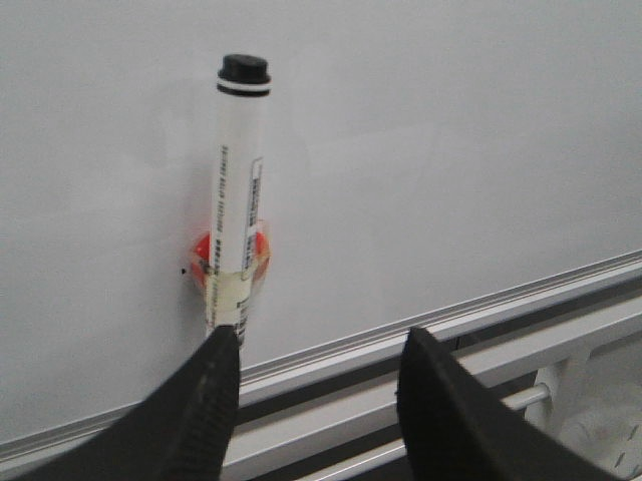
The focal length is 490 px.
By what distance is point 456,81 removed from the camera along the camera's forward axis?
0.633ft

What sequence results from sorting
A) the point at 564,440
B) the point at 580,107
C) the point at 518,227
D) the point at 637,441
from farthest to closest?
the point at 637,441, the point at 564,440, the point at 518,227, the point at 580,107

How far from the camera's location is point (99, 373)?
7.61 inches

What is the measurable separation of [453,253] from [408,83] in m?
0.094

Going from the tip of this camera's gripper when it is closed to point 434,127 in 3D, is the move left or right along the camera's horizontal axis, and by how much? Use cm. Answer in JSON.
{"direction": "right", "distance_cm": 4.6}

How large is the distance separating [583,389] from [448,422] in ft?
1.169

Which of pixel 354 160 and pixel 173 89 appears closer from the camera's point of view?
pixel 173 89

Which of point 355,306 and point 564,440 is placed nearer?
point 355,306

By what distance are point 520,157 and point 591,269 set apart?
114 millimetres

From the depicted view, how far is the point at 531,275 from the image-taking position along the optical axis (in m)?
0.277

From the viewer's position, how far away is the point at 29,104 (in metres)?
0.140

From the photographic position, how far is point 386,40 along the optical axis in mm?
173

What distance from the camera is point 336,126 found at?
0.182 meters

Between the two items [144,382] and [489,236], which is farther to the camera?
[489,236]

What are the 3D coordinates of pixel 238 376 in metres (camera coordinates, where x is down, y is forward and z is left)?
(0.037, 0.117, 0.020)

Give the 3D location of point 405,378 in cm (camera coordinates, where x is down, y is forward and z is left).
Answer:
(3.7, 11.6, -2.0)

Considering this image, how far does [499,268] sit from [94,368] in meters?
0.197

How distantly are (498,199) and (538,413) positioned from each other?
214 millimetres

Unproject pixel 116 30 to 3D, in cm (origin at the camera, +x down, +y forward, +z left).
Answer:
(-5.3, 13.9, 5.7)

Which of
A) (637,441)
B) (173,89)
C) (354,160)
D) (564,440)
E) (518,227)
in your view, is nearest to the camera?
(173,89)

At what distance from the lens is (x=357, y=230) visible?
0.210 m

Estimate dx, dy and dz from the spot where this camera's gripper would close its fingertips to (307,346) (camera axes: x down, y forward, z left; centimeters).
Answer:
(2.6, 11.6, 0.6)

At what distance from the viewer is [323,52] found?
166 mm

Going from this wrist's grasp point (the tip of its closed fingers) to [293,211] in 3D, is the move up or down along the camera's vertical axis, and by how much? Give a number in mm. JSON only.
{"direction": "up", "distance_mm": 36}

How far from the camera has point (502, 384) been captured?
12.86 inches

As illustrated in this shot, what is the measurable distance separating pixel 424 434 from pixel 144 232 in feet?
0.382

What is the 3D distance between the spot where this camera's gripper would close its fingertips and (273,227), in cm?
8.4
